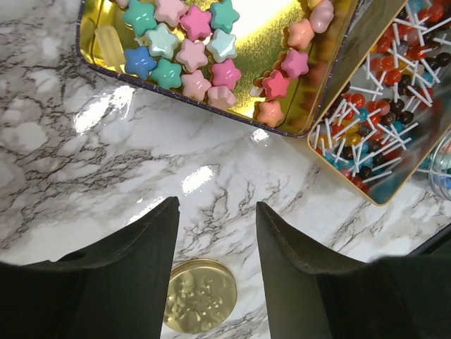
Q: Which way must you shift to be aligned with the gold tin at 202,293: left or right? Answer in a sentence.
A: The gold tin at 202,293 is positioned to the gripper's left.
